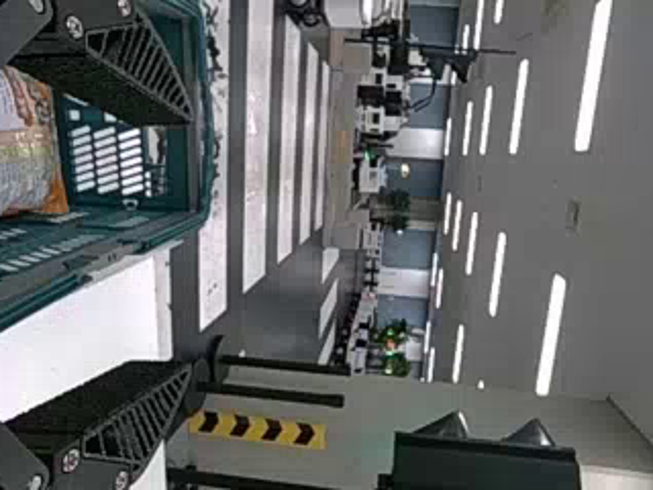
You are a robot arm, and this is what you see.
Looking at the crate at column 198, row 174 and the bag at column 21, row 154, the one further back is the crate.
